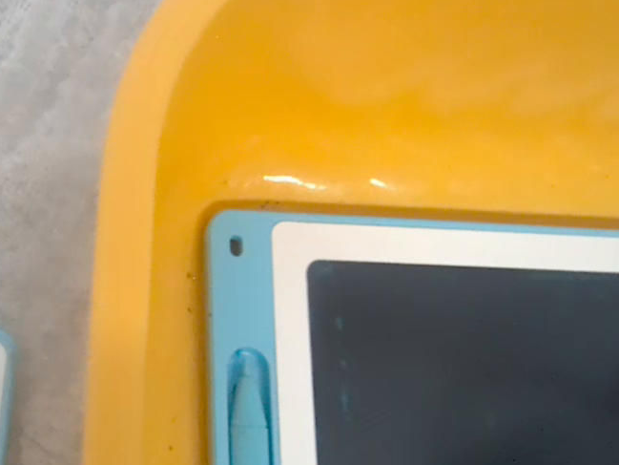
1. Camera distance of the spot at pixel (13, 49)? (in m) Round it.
Roughly 0.16 meters.
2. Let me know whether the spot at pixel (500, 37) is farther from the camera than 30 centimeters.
No.
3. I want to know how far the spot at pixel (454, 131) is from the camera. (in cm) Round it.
Roughly 18 centimeters.
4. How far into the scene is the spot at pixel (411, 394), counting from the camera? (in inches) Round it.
Roughly 7 inches.
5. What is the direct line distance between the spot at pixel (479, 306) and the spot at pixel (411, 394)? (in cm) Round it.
Roughly 3 centimeters.
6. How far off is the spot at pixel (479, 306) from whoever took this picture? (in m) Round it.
Roughly 0.18 meters.
